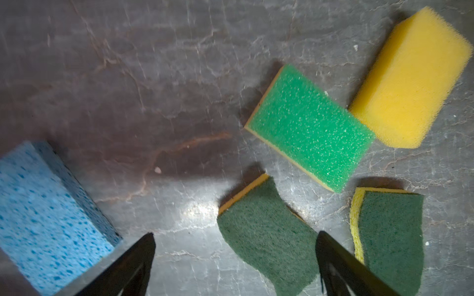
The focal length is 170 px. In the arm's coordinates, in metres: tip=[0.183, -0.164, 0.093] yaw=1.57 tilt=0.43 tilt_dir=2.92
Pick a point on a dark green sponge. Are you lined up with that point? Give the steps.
Dark green sponge: at (267, 235)
Spot straight below the gripper: (227, 193)
Gap right in the image ≈ 0.037 m
Gap up in the image ≈ -0.033 m
Image right, in the arm's axes = (cos(yaw), sin(yaw)) = (cos(1.57), sin(1.57)) = (0.001, 1.000)
Image up, in the arm's axes = (-sin(yaw), cos(yaw)) = (-1.000, 0.001)
Move = gap right * image right + gap up * image up = 0.037 * (0.001, 1.000) + (-0.033) * (-1.000, 0.001) = (0.033, 0.037) m
Goal = tip + move = (0.183, -0.164) + (0.033, 0.037) = (0.216, -0.127) m
Length of the move = sqrt(0.033^2 + 0.037^2) = 0.050 m
Lined up (within 0.02 m)? 0.050 >= 0.02, so no
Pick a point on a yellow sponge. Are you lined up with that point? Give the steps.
Yellow sponge: at (425, 54)
Spot straight below the gripper: (227, 193)
Gap right in the image ≈ 0.189 m
Gap up in the image ≈ 0.129 m
Image right, in the arm's axes = (cos(yaw), sin(yaw)) = (cos(1.57), sin(1.57)) = (0.001, 1.000)
Image up, in the arm's axes = (-sin(yaw), cos(yaw)) = (-1.000, 0.001)
Move = gap right * image right + gap up * image up = 0.189 * (0.001, 1.000) + 0.129 * (-1.000, 0.001) = (-0.129, 0.189) m
Goal = tip + move = (0.183, -0.164) + (-0.129, 0.189) = (0.054, 0.025) m
Length of the move = sqrt((-0.129)^2 + 0.189^2) = 0.229 m
Lined up (within 0.02 m)? 0.229 >= 0.02, so no
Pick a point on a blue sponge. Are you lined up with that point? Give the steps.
Blue sponge: at (58, 234)
Spot straight below the gripper: (227, 193)
Gap right in the image ≈ -0.156 m
Gap up in the image ≈ -0.028 m
Image right, in the arm's axes = (cos(yaw), sin(yaw)) = (cos(1.57), sin(1.57)) = (0.001, 1.000)
Image up, in the arm's axes = (-sin(yaw), cos(yaw)) = (-1.000, 0.001)
Move = gap right * image right + gap up * image up = -0.156 * (0.001, 1.000) + (-0.028) * (-1.000, 0.001) = (0.028, -0.156) m
Goal = tip + move = (0.183, -0.164) + (0.028, -0.156) = (0.211, -0.320) m
Length of the move = sqrt(0.028^2 + (-0.156)^2) = 0.158 m
Lined up (within 0.02 m)? 0.158 >= 0.02, so no
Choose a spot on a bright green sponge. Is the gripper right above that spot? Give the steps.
Bright green sponge: at (297, 120)
Spot straight below the gripper: (227, 193)
Gap right in the image ≈ 0.065 m
Gap up in the image ≈ 0.070 m
Image right, in the arm's axes = (cos(yaw), sin(yaw)) = (cos(1.57), sin(1.57)) = (0.001, 1.000)
Image up, in the arm's axes = (-sin(yaw), cos(yaw)) = (-1.000, 0.001)
Move = gap right * image right + gap up * image up = 0.065 * (0.001, 1.000) + 0.070 * (-1.000, 0.001) = (-0.070, 0.065) m
Goal = tip + move = (0.183, -0.164) + (-0.070, 0.065) = (0.113, -0.099) m
Length of the move = sqrt((-0.070)^2 + 0.065^2) = 0.096 m
Lined up (within 0.02 m)? 0.096 >= 0.02, so no
